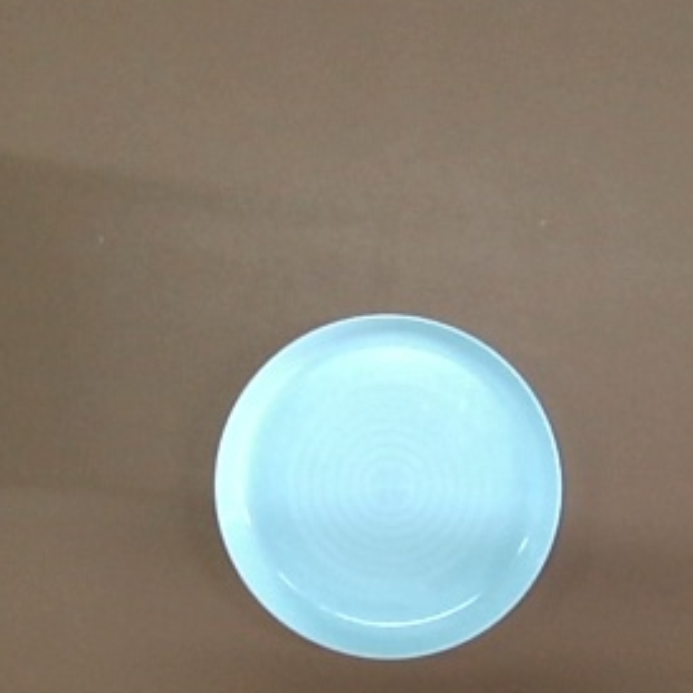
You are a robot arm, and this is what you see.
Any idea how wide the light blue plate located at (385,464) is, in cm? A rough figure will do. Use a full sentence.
The width across the light blue plate located at (385,464) works out to 18 centimeters.

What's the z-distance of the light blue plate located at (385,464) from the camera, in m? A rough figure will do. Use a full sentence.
The distance between the lens and the light blue plate located at (385,464) is 0.53 meters.

